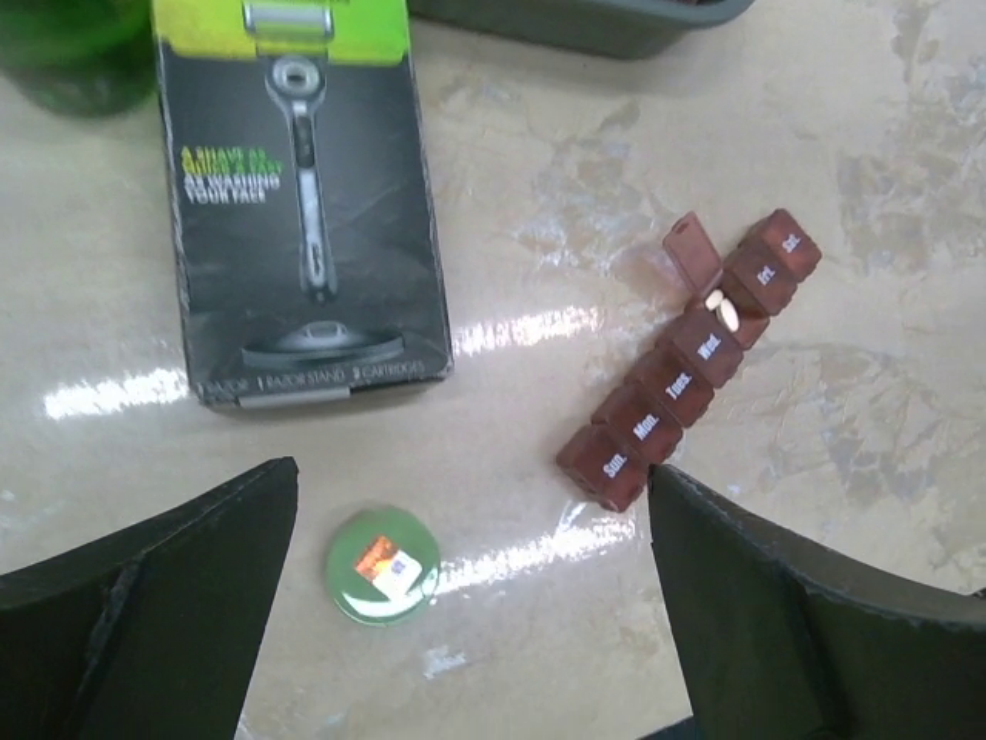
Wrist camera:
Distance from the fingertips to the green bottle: 0.21 meters.
